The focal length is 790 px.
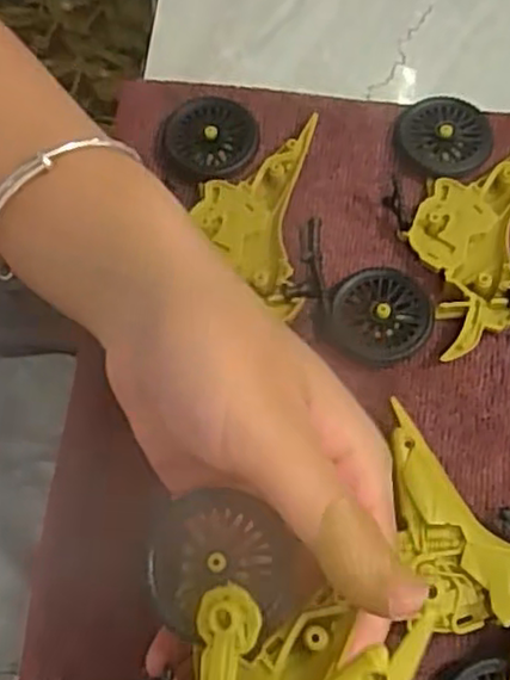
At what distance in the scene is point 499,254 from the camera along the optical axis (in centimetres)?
29.4

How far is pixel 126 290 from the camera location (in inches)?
8.88

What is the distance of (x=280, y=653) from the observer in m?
0.194

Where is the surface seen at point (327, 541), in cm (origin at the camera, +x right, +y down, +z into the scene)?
(1.7, 4.7, 18.4)

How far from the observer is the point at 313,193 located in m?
0.316

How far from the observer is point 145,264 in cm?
22.0

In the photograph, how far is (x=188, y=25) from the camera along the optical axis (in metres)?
0.350

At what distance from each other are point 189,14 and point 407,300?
0.166 meters

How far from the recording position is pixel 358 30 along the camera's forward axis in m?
0.349

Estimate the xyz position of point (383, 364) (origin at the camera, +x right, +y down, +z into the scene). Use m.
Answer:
(0.048, 0.009, 0.287)

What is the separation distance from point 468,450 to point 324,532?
110 millimetres

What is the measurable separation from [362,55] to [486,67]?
0.053 meters

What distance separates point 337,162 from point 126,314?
13.4cm

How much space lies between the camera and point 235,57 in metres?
0.341

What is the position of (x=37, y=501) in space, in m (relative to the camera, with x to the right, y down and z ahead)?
(-0.095, 0.071, 0.350)

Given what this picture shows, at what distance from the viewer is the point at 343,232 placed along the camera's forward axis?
1.015 ft

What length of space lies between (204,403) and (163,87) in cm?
18.7
